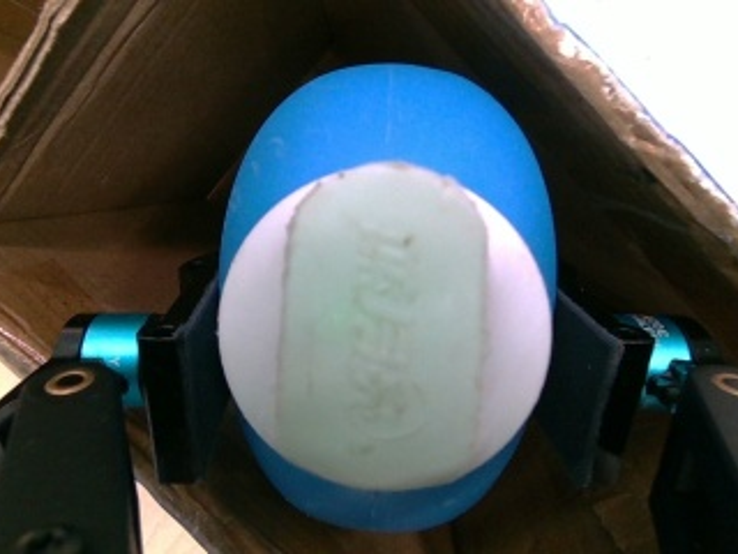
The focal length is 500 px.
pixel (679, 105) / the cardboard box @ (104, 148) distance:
22.9 centimetres
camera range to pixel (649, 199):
8.0 centimetres
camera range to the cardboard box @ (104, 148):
11.4 centimetres
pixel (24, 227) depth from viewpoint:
10.4 centimetres
